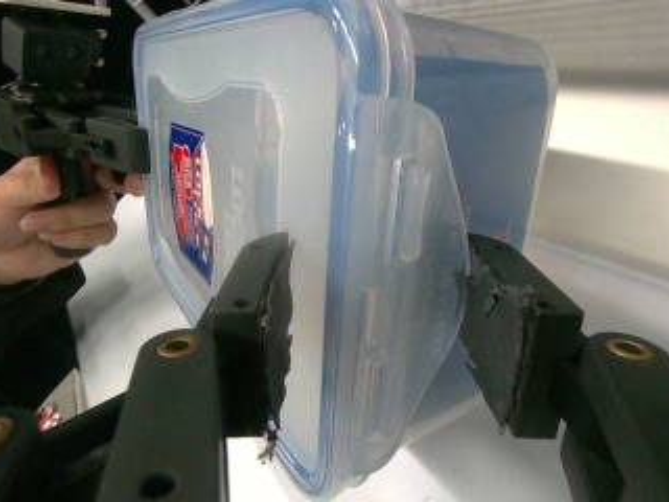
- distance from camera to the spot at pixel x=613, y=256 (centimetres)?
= 17.2
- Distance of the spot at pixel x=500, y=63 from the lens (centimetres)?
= 10.0
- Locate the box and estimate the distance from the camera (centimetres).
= x=306, y=126, 9.2 cm
